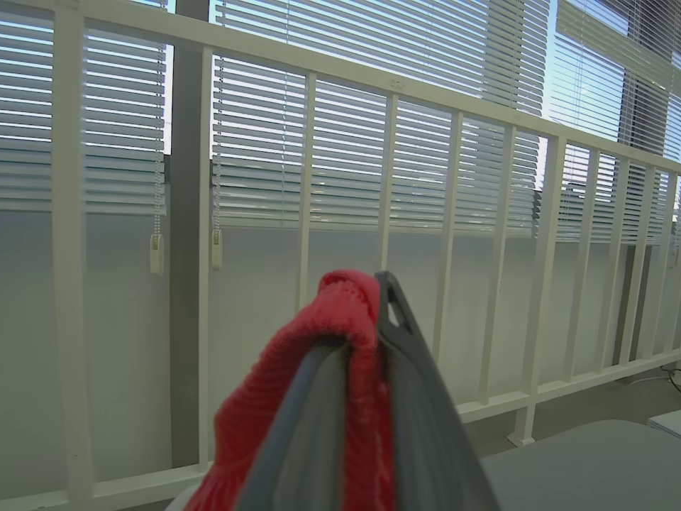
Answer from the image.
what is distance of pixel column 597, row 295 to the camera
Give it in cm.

122.2

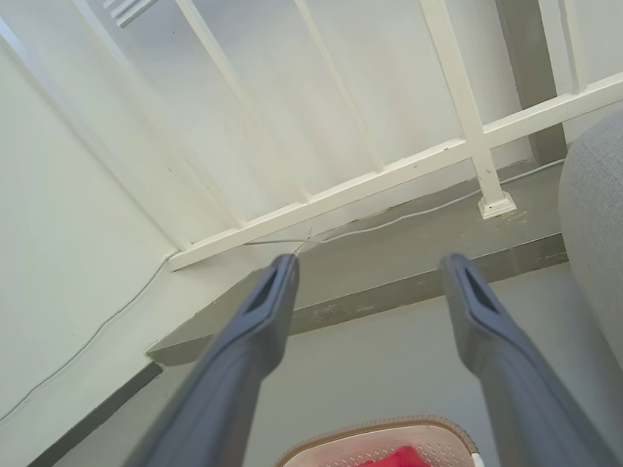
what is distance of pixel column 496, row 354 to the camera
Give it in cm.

7.1

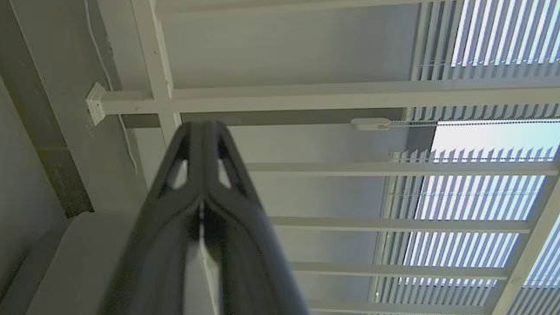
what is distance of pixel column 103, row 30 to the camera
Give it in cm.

92.1

